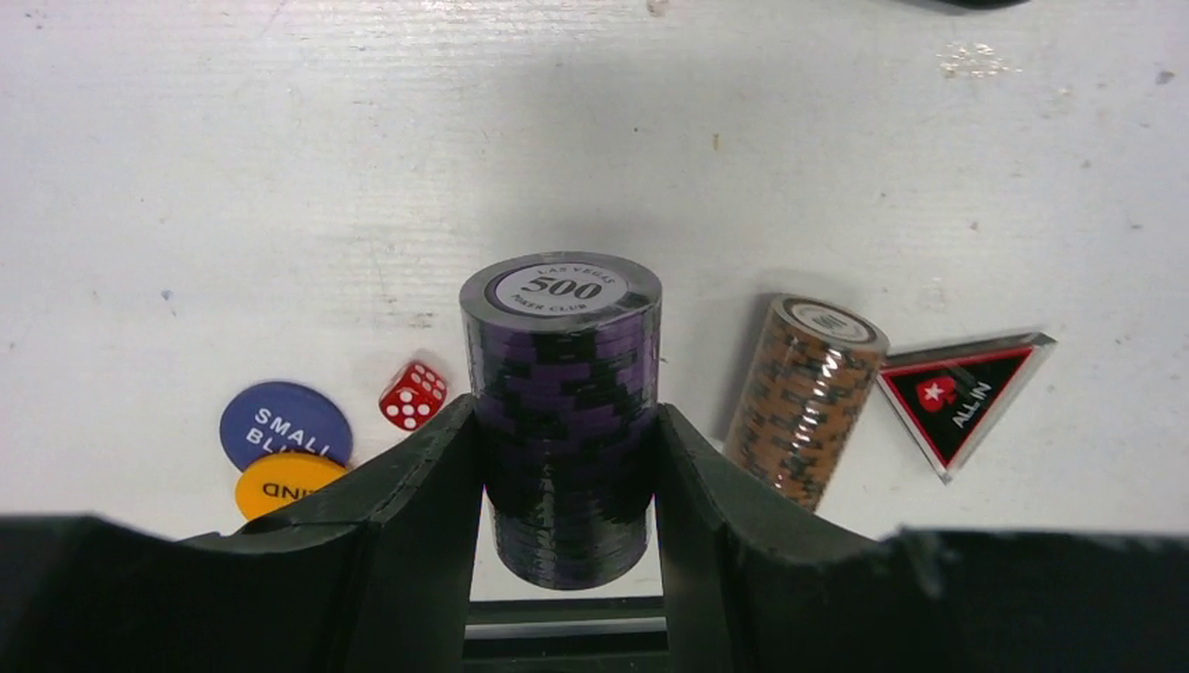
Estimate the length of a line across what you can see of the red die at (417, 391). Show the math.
Real span ≈ 2.3 cm
Edges: (389, 420), (436, 373)
Span in the image = √((436 − 389)² + (420 − 373)²) = 66 px
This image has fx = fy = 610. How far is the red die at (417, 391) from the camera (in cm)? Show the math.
Depth = focal length × real span ÷ span in the image = 610 × 2.3 ÷ 66 = 21.3 cm
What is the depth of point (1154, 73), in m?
0.192
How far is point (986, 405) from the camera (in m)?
0.234
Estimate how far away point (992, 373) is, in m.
0.228
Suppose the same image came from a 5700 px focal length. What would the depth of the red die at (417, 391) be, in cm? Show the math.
Depth = focal length × real span ÷ span in the image = 5700 × 2.3 ÷ 66 = 198.6 cm
